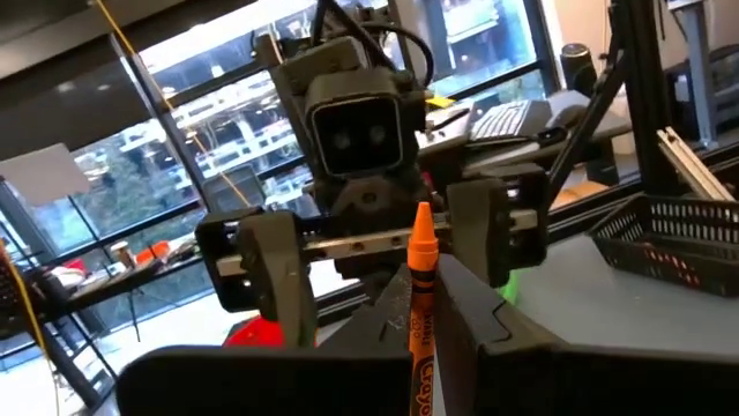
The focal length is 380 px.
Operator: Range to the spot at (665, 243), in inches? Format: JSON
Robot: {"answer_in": 18.3}
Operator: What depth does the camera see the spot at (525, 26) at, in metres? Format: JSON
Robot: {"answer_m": 3.104}
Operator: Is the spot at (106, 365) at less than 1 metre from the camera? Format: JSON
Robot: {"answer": false}
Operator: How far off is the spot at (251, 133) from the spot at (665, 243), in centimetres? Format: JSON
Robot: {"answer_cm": 307.3}
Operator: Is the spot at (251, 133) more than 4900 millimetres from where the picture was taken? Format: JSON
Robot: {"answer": false}
